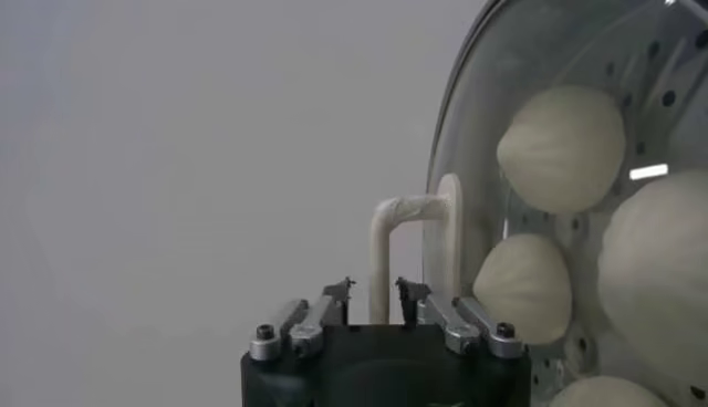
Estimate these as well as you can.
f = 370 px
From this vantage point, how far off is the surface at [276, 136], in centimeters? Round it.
Approximately 51 cm.

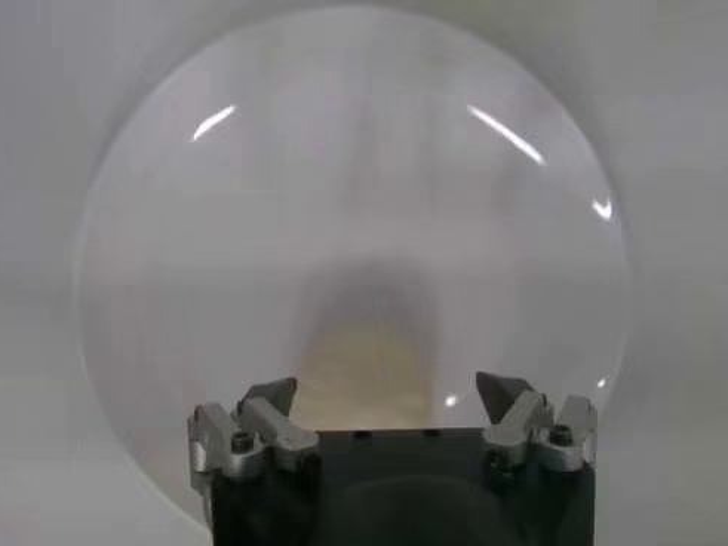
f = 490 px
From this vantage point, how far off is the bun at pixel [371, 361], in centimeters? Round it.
Approximately 29 cm.

